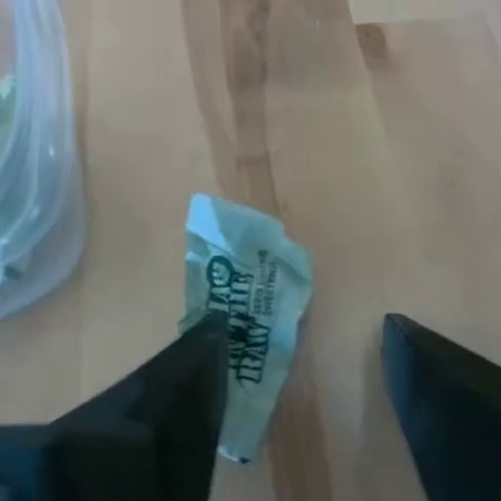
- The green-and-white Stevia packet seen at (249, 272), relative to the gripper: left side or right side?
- Left
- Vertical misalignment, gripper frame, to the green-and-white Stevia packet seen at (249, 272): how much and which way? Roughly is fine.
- 2 cm up
